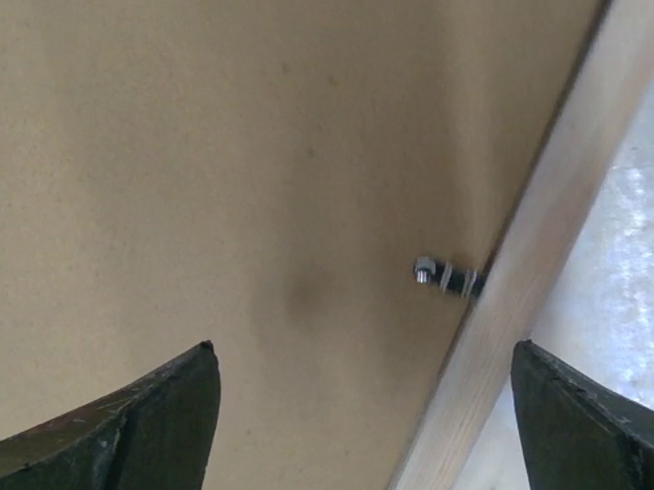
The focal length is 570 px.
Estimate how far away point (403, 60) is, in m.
0.156
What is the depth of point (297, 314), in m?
0.181
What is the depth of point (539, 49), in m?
0.150
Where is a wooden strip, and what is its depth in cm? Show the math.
Position in the image: (600, 106)
Edge pixels: (496, 255), (554, 283)
Size in pixels = √((554 - 496)² + (283 - 255)²) = 64 px
Real size ≈ 1.8 cm
Depth = focal length × real size / size in pixels = 570 × 1.8 / 64 = 16.0 cm
